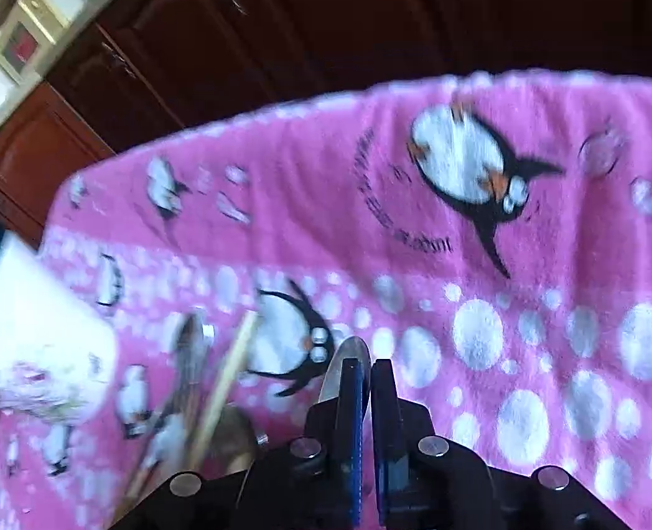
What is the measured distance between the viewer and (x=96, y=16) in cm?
68.9

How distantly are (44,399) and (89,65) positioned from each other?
3.470 feet

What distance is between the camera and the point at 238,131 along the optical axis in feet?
0.64

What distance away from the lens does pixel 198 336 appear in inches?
7.99

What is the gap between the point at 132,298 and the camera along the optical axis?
255 mm

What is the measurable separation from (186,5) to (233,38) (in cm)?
13.9

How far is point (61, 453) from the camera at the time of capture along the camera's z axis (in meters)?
0.21

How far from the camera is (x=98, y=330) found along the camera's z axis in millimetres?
237

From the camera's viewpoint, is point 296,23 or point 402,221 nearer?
point 402,221

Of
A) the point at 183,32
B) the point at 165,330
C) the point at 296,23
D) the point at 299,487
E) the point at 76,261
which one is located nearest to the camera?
the point at 299,487

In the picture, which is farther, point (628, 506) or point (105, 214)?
point (105, 214)

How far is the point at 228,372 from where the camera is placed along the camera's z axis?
0.18 metres

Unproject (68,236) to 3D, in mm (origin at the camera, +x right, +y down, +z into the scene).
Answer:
(-272, -31, 338)

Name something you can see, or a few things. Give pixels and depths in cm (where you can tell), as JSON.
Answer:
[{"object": "cup", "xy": [24, 336]}, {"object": "metal spoon", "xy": [353, 346], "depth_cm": 14.4}]

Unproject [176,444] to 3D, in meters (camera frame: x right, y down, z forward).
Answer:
(-0.072, 0.084, 0.158)

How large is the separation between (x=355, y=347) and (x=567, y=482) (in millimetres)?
93

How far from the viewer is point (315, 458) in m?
0.08

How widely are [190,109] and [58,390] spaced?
93.5cm
